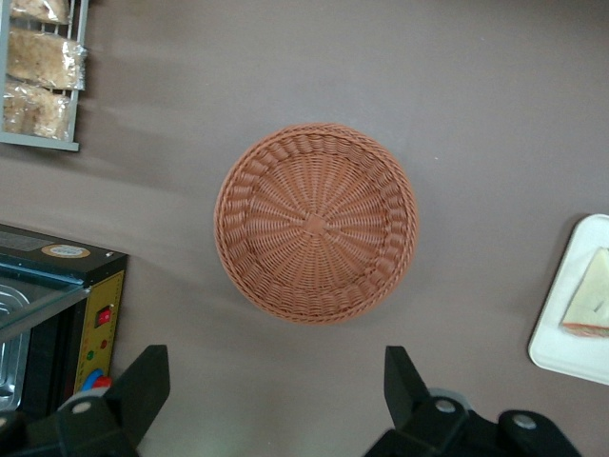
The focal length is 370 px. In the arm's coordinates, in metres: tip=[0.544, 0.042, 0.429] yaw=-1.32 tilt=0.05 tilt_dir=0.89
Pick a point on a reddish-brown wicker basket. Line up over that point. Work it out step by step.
Reddish-brown wicker basket: pixel (316, 221)
Spot straight below the gripper: (305, 232)
Gap right in the image ≈ 0.018 m
Gap up in the image ≈ 0.018 m
Image right, in the arm's axes = (cos(yaw), sin(yaw)) = (cos(-1.32), sin(-1.32)) = (0.248, -0.969)
Image up, in the arm's axes = (-sin(yaw), cos(yaw)) = (0.969, 0.248)
Move = gap right * image right + gap up * image up = 0.018 * (0.248, -0.969) + 0.018 * (0.969, 0.248) = (0.022, -0.013) m
Goal = tip + move = (0.544, 0.042) + (0.022, -0.013) = (0.566, 0.029) m
Distance to move = sqrt(0.022^2 + (-0.013)^2) = 0.026 m
Already lined up (within 0.02 m)? 0.026 >= 0.02, so no
